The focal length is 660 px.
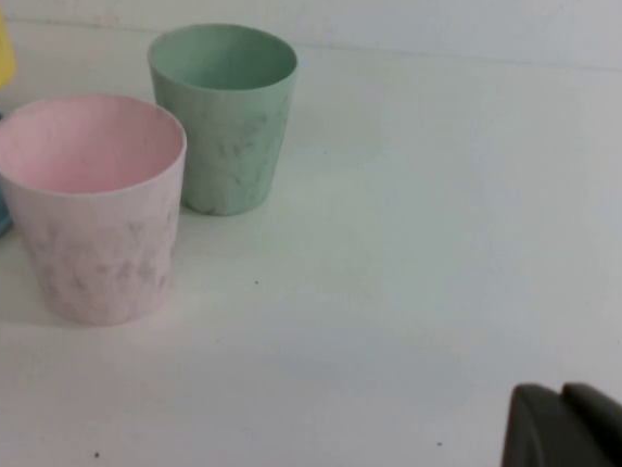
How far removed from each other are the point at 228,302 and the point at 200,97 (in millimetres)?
103

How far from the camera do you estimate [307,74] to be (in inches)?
21.46

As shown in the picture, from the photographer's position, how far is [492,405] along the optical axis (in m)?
0.309

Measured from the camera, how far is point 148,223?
10.78 inches

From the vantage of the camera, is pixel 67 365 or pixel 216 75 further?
pixel 216 75

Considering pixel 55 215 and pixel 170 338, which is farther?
pixel 170 338

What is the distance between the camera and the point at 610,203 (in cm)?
45.5

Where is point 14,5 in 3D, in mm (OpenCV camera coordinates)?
(-249, -191, 559)

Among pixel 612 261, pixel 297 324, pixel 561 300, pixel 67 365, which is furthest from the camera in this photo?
pixel 612 261

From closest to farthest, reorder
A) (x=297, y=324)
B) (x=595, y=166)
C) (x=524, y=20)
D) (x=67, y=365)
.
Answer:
(x=67, y=365) < (x=297, y=324) < (x=595, y=166) < (x=524, y=20)

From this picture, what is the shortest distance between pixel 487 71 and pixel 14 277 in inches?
17.19

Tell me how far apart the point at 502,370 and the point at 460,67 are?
343mm

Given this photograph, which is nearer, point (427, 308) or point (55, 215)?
point (55, 215)

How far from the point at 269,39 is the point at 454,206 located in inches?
6.20

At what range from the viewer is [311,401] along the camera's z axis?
296 mm

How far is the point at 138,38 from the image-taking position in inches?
22.44

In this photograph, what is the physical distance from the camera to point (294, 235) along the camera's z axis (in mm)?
385

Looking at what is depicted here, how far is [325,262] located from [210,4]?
30.8 cm

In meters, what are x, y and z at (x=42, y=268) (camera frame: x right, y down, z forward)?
(-0.115, 0.015, 0.282)

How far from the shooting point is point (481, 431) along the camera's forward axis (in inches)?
11.68

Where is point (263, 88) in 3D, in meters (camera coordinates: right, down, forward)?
(-0.024, -0.071, 0.327)

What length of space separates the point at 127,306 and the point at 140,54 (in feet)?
1.004

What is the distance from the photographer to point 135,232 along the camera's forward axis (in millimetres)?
272
